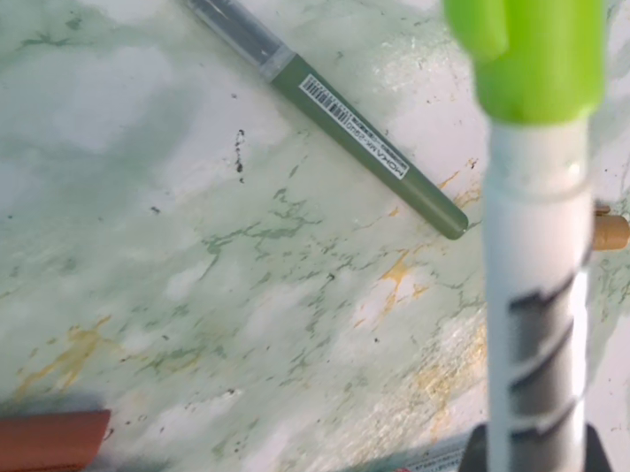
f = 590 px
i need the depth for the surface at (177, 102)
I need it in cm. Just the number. 19.2
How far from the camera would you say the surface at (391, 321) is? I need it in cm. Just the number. 21.3
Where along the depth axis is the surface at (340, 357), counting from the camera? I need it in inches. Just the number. 8.2
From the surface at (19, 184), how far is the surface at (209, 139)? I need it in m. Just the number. 0.044
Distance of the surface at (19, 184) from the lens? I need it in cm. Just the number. 18.6
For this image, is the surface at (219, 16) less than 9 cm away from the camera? nope
